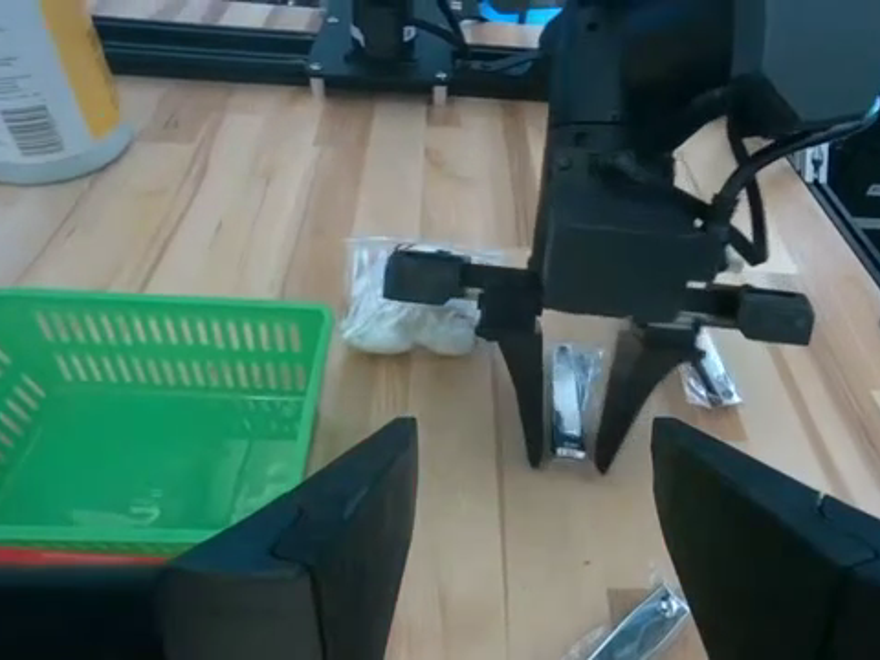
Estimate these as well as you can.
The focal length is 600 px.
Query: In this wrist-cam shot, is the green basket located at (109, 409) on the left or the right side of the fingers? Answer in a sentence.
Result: Compared with the jaws, the green basket located at (109, 409) is off to the left.
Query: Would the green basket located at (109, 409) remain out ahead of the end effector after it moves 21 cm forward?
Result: no
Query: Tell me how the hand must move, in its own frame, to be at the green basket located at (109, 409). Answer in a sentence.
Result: In the tool frame, the offset from the fingertips to the green basket located at (109, 409) is 19.5 cm to the left, 7.6 cm down and 15.9 cm forward.
